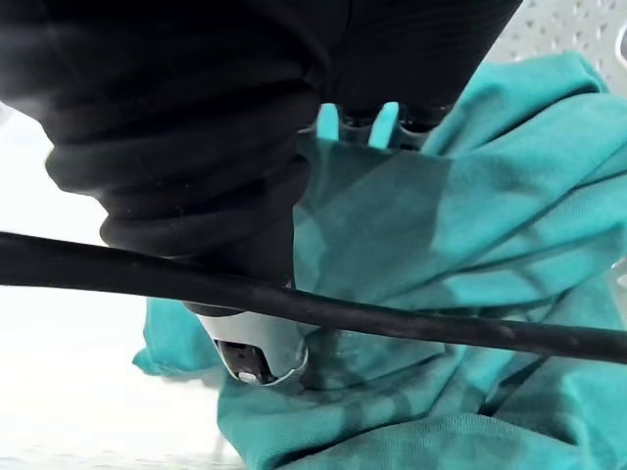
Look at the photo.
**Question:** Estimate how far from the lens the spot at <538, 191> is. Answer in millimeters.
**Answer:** 111 millimeters

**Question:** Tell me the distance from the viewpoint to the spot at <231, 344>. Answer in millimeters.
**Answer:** 77 millimeters

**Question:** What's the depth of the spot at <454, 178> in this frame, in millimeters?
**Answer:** 116 millimeters

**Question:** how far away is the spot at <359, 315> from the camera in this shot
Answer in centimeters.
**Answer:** 6.4 centimeters

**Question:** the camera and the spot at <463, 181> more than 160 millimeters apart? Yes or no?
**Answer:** No

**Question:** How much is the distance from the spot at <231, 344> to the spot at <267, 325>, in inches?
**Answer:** 0.5 inches

